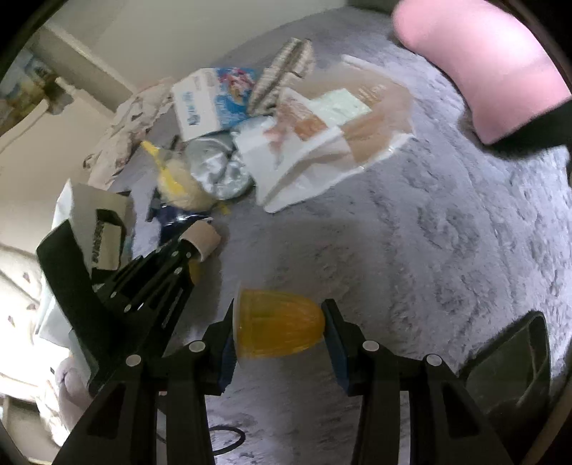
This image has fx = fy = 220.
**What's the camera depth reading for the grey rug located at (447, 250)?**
4.8 inches

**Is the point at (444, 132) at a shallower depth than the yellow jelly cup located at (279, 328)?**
no

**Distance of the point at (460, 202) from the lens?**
4.9 inches

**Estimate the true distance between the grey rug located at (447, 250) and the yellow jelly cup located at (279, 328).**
4.8 inches

